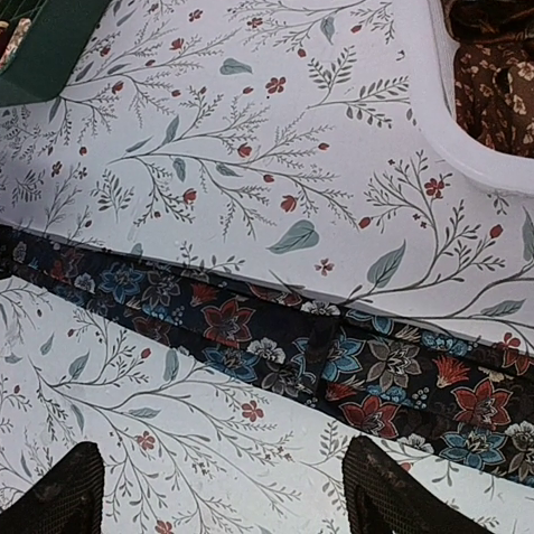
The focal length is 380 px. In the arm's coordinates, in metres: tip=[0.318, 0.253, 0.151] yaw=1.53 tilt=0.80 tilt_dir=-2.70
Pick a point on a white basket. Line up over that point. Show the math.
White basket: at (429, 46)
Where the gripper would land: (318, 402)
Offset right in the picture ~ 0.082 m
Offset up in the picture ~ 0.143 m
Picture right, in the arm's axes = (cos(yaw), sin(yaw)) = (cos(1.53), sin(1.53)) = (0.041, 0.999)
Picture up, in the arm's axes = (-sin(yaw), cos(yaw)) = (-0.999, 0.041)
Move = offset right * picture right + offset up * picture up = 0.082 * (0.041, 0.999) + 0.143 * (-0.999, 0.041) = (-0.139, 0.088) m
New position = tip + move = (0.318, 0.253) + (-0.139, 0.088) = (0.179, 0.341) m
Length of the move = sqrt((-0.139)**2 + 0.088**2) = 0.165 m
Lined up before moving (within 0.02 m)? 0.165 >= 0.02, so no
